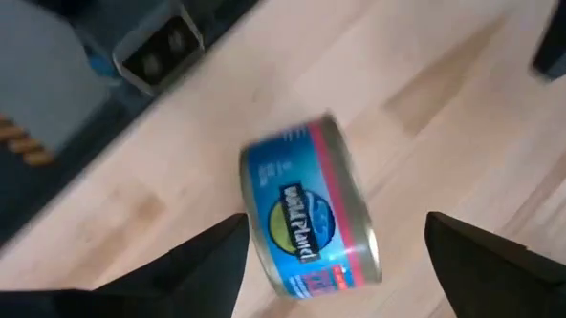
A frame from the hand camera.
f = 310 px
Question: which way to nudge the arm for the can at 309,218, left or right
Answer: left

